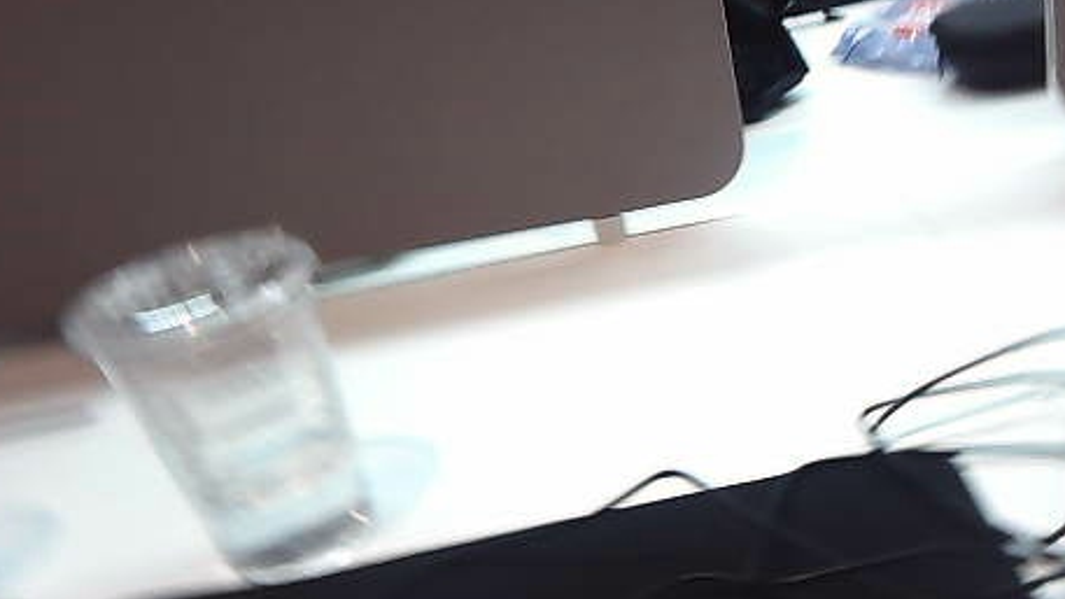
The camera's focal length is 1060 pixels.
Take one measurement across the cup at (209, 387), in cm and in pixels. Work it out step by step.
Actual size ≈ 14.4 cm
Opposite edges: (178, 245), (251, 579)
Size in the image = √((251 - 178)² + (579 - 245)²) = 342 px
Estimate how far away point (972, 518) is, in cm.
37.2
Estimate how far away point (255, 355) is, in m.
0.40
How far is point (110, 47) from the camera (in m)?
0.66
